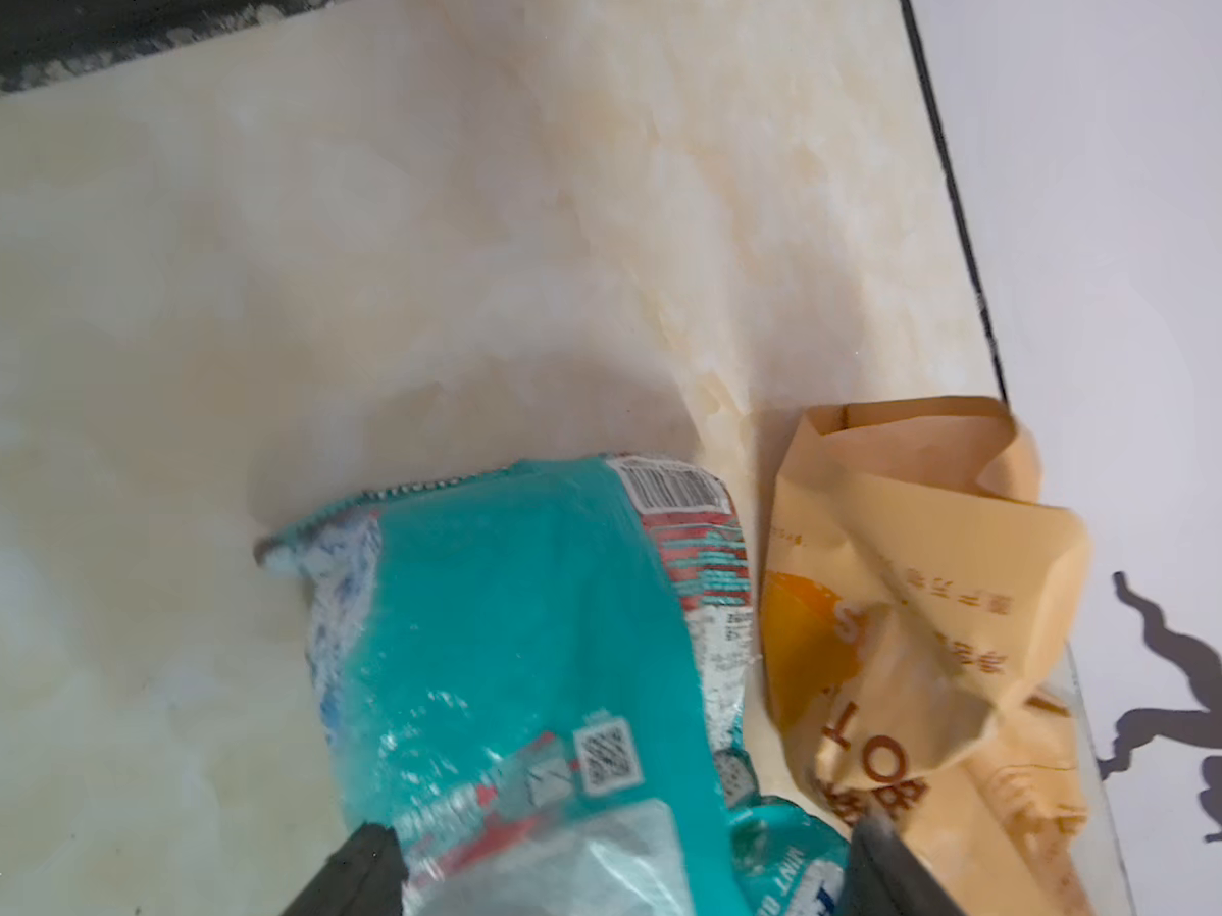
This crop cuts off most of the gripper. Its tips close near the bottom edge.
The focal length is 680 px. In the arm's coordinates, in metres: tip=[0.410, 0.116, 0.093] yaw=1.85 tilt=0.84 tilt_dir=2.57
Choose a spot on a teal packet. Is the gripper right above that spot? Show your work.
Teal packet: at (527, 657)
Where the gripper would land: (454, 777)
Offset right in the picture ≈ 0.014 m
Offset up in the picture ≈ 0.020 m
Picture right, in the arm's axes = (cos(yaw), sin(yaw)) = (cos(1.85), sin(1.85)) = (-0.276, 0.961)
Picture up, in the arm's axes = (-sin(yaw), cos(yaw)) = (-0.961, -0.276)
Move = offset right · picture right + offset up · picture up = 0.014 · (-0.276, 0.961) + 0.020 · (-0.961, -0.276) = (-0.023, 0.008) m
Goal = tip + move = (0.410, 0.116) + (-0.023, 0.008) = (0.387, 0.124) m
Distance to move = √((-0.023)² + 0.008²) = 0.024 m
Lined up (within 0.02 m)? 0.024 ≥ 0.02, so no
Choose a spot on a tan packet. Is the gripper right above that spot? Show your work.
Tan packet: at (920, 583)
Where the gripper would land: (454, 777)
Offset right in the picture ≈ 0.106 m
Offset up in the picture ≈ 0.030 m
Picture right, in the arm's axes = (cos(yaw), sin(yaw)) = (cos(1.85), sin(1.85)) = (-0.276, 0.961)
Picture up, in the arm's axes = (-sin(yaw), cos(yaw)) = (-0.961, -0.276)
Move = offset right · picture right + offset up · picture up = 0.106 · (-0.276, 0.961) + 0.030 · (-0.961, -0.276) = (-0.058, 0.094) m
Goal = tip + move = (0.410, 0.116) + (-0.058, 0.094) = (0.352, 0.210) m
Distance to move = √((-0.058)² + 0.094²) = 0.110 m
Lined up (within 0.02 m)? 0.110 ≥ 0.02, so no
